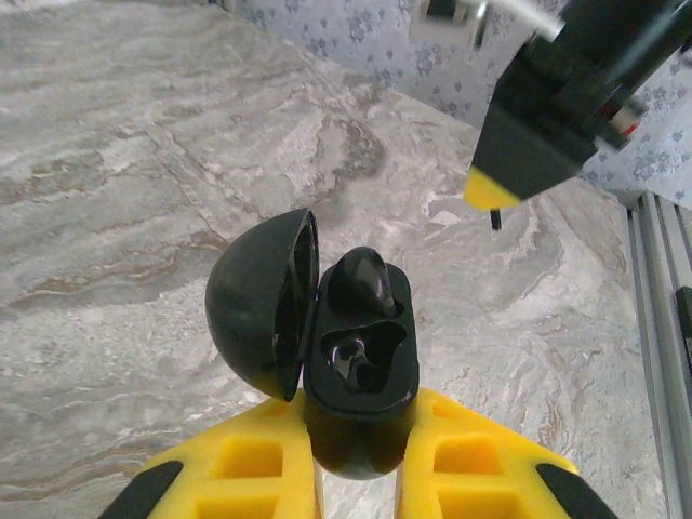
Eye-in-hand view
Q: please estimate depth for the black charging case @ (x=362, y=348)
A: 80 millimeters
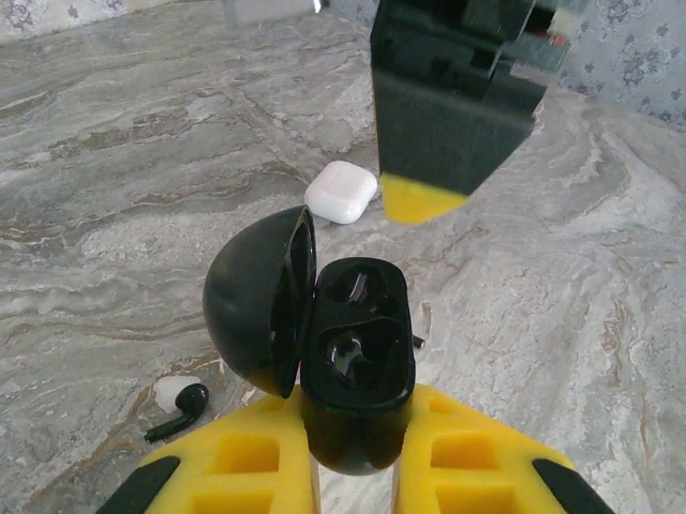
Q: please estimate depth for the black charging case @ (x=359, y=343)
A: 82 millimeters
